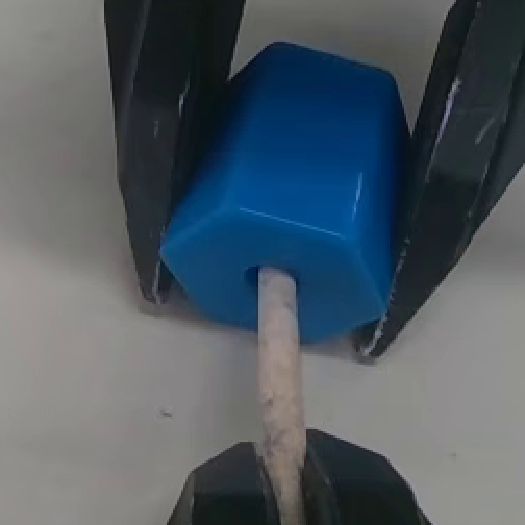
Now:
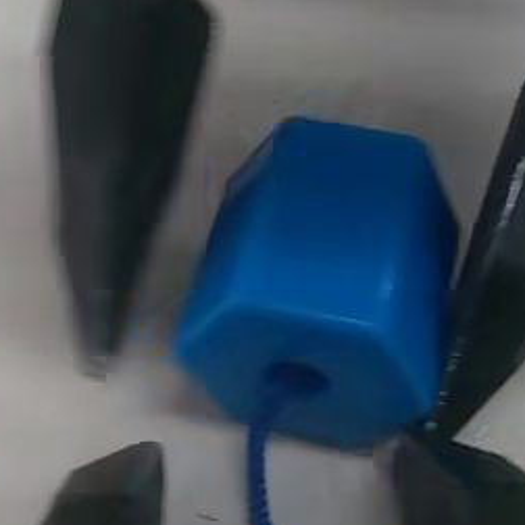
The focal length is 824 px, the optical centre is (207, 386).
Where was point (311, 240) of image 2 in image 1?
[276, 161]
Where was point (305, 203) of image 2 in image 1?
[272, 128]
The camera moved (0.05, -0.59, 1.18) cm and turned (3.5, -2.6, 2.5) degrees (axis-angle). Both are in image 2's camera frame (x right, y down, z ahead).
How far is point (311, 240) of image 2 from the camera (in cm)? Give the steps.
Same point in image 1: (276, 161)
Lens distortion: small
Corrected for the turn = (276, 161) rotated by (-3.5, 2.6, -2.5) degrees = (304, 210)
Shift in y = 210 - 240 = -30 px
Pixels from centre = 210 - 386 = -176 px
Depth = (focal length × move down - pixels from centre × move ahead) / shift = (824 × (-0.59) - (-176) × 1.18) / (-30) = (-486.16 - (-207.68)) / (-30) = -278.48 / (-30) = 9.3 cm
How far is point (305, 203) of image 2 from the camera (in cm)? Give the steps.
Same point in image 1: (272, 128)
Lens distortion: small
Corrected for the turn = (272, 128) rotated by (-3.5, 2.6, -2.5) degrees = (298, 178)
Shift in y = 178 - 203 = -25 px
Pixels from centre = 178 - 386 = -208 px
Depth = (focal length × move down - pixels from centre × move ahead) / shift = (824 × (-0.59) - (-208) × 1.18) / (-25) = (-486.16 - (-245.44)) / (-25) = -240.72 / (-25) = 9.6 cm
